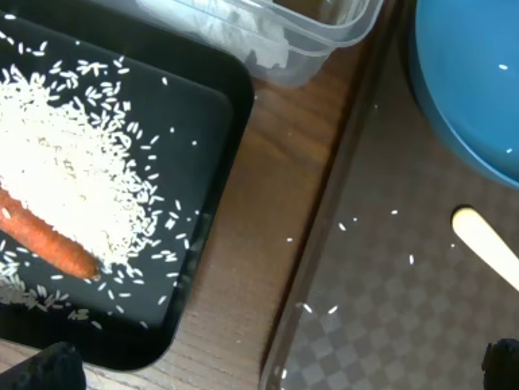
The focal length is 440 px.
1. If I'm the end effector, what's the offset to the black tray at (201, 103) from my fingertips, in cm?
Approximately 5.2cm to the left, 0.8cm up and 21.8cm forward.
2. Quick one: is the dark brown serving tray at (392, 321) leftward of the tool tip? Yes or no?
No.
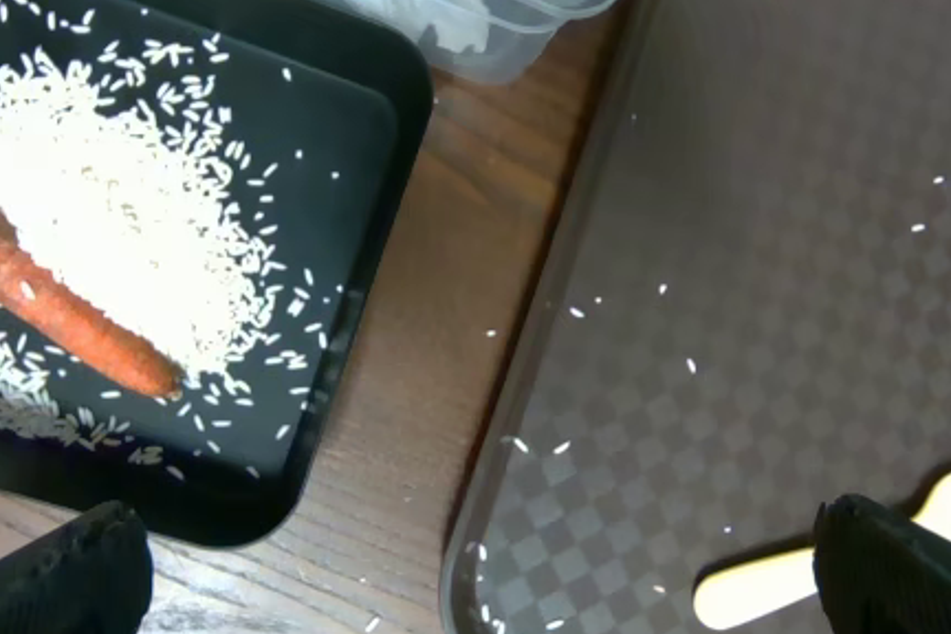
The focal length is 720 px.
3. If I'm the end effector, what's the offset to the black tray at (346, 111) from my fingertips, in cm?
Approximately 5.2cm to the left, 0.9cm up and 21.7cm forward.
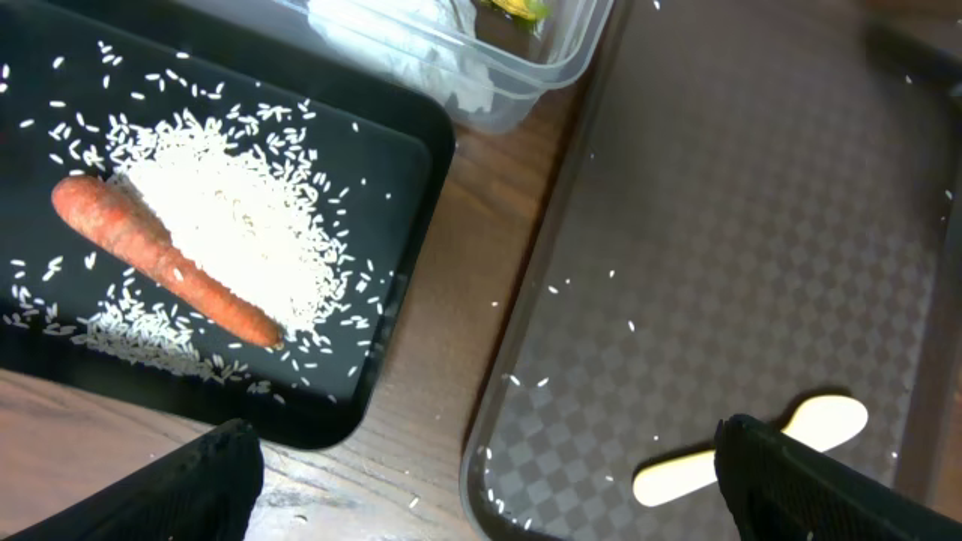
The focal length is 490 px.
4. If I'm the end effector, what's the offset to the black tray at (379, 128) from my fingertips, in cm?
Approximately 6.1cm to the left, 2.1cm up and 22.2cm forward.
